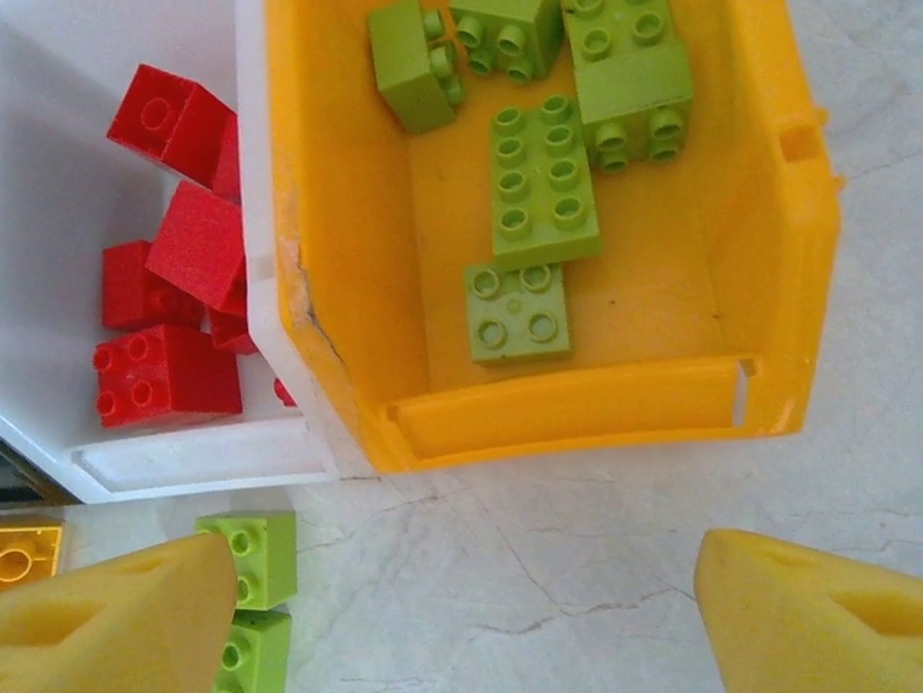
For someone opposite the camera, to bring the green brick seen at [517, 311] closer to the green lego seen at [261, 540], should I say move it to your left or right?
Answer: right
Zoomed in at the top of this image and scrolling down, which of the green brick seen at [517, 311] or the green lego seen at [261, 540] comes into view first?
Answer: the green brick
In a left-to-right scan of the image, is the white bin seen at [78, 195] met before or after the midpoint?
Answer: before
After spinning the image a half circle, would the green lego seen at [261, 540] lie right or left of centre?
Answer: right
